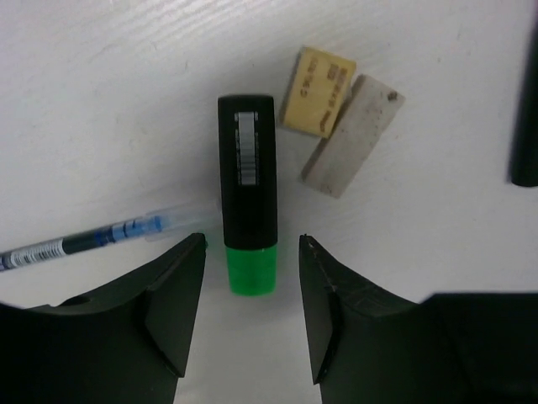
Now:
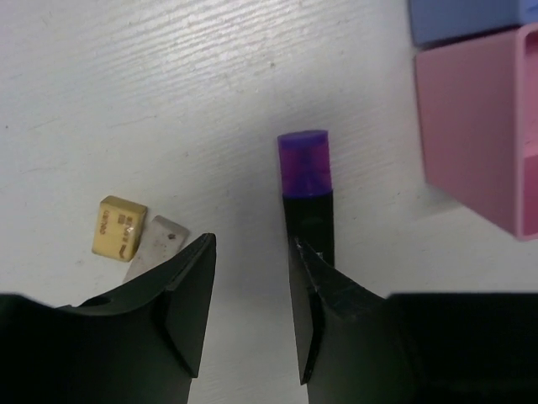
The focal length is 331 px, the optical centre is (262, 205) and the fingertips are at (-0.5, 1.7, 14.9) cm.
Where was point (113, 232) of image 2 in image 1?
[319, 92]
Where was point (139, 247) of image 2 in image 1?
[344, 117]
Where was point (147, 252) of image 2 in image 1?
[355, 121]
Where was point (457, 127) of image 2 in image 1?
out of view
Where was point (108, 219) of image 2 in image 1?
[314, 72]
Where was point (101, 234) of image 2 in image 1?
[301, 96]
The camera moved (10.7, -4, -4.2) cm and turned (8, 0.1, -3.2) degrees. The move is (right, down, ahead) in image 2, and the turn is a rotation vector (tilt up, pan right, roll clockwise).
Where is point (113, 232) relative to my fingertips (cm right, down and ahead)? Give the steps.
In image 1: (319, 92)
Lens distortion: small
With the camera's turn undone = (319, 92) rotated by (-8, -0.1, 3.2) degrees = (321, 145)
Shift in x = 321 - 113 = 208 px
Pixels from centre = 321 - 262 = 59 px
Depth = (focal length * move right - pixels from centre * move ahead) / shift = (331 * 10.7 - 59 * (-4.2)) / 208 = (3541.7 - (-247.8)) / 208 = 3789.5 / 208 = 18.2 cm
Right of the camera = (x - centre x) * depth / focal length = (113 - 262) * 18.2 / 331 = -8.2 cm
Down from the camera = (y - centre y) * depth / focal length = (232 - 205) * 18.2 / 331 = 1.5 cm
Offset = (right, down, depth) - fingertips = (-8.2, 1.5, 18.2) - (-0.5, 1.7, 14.9) = (-7.7, -0.2, 3.3) cm
Between the fingers? no
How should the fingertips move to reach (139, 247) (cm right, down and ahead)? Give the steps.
In image 1: (344, 117)
Lens distortion: small
With the camera's turn undone = (344, 117) rotated by (-8, -0.1, 3.2) degrees = (345, 170)
Shift in x = 345 - 139 = 206 px
Pixels from centre = 345 - 262 = 83 px
Depth = (focal length * move right - pixels from centre * move ahead) / shift = (331 * 10.7 - 83 * (-4.2)) / 206 = (3541.7 - (-348.6)) / 206 = 3890.3 / 206 = 18.9 cm
Right of the camera = (x - centre x) * depth / focal length = (139 - 262) * 18.9 / 331 = -7.0 cm
Down from the camera = (y - centre y) * depth / focal length = (247 - 205) * 18.9 / 331 = 2.4 cm
Offset = (right, down, depth) - fingertips = (-7.0, 2.4, 18.9) - (-0.5, 1.7, 14.9) = (-6.5, 0.7, 4.0) cm
Between the fingers? no
